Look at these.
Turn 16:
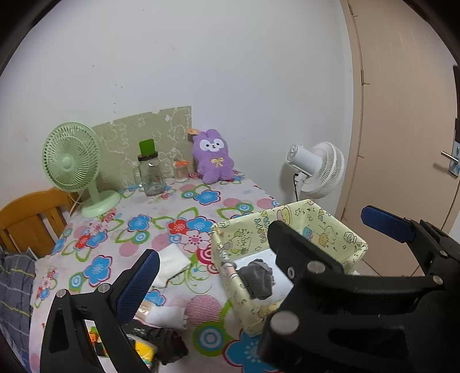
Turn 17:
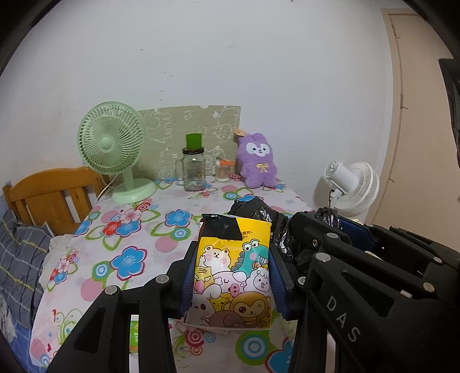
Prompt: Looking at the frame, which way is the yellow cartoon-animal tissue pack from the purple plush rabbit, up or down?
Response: down

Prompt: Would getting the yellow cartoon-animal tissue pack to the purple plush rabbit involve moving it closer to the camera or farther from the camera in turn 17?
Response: farther

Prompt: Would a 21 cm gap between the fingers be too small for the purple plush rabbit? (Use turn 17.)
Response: no

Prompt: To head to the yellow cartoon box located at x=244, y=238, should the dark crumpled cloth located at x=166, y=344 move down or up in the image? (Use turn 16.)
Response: up

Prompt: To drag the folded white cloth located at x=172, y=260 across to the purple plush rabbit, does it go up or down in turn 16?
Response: up

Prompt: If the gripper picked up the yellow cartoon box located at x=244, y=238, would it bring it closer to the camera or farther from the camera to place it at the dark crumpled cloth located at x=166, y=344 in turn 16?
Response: closer

